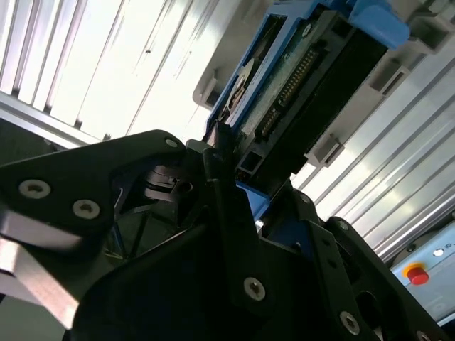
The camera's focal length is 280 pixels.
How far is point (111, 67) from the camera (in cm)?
33.4
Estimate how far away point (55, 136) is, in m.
0.374
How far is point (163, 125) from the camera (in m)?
0.373
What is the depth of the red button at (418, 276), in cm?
42.7
